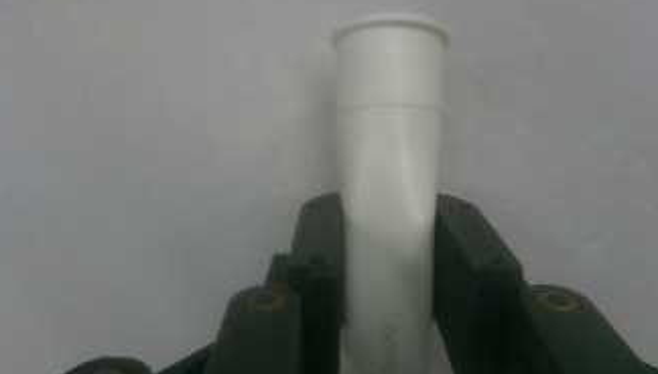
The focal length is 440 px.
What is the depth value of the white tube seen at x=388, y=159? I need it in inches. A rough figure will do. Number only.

3

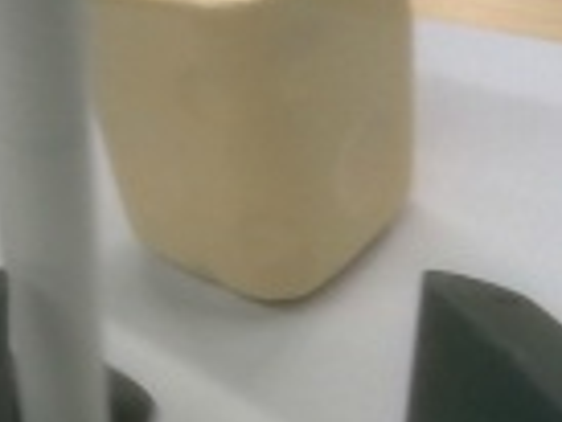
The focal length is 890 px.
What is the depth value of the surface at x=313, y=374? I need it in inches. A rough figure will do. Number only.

11

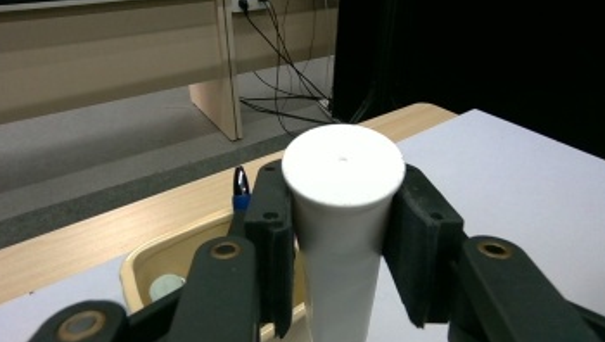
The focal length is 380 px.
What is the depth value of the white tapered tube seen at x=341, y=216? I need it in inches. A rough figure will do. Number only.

3

